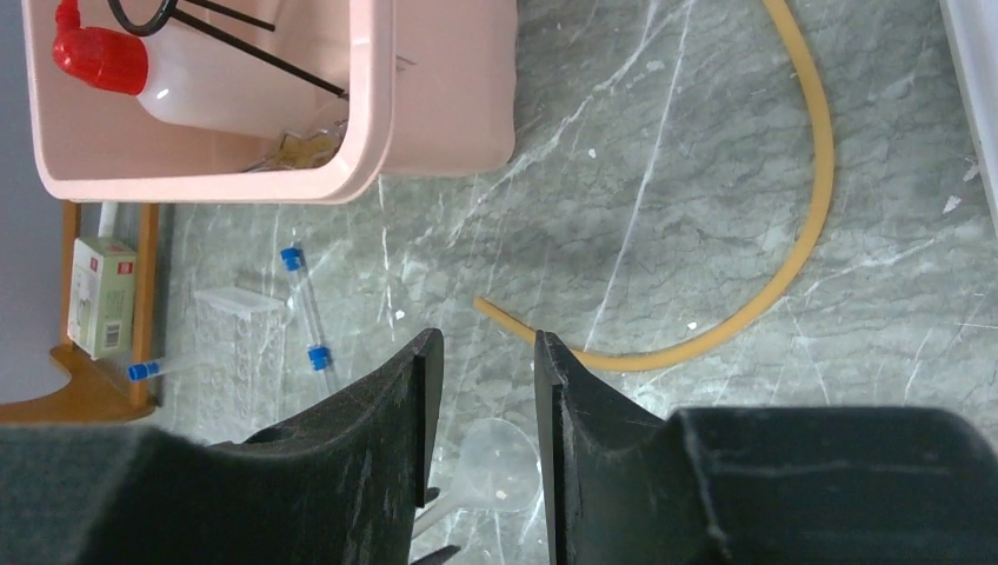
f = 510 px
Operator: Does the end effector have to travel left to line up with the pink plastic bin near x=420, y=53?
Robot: Yes
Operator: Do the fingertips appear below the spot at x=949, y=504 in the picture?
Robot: No.
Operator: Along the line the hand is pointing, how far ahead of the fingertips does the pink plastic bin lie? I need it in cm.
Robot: 11 cm along the approach axis.
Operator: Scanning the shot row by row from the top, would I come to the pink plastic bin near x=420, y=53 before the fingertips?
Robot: Yes.
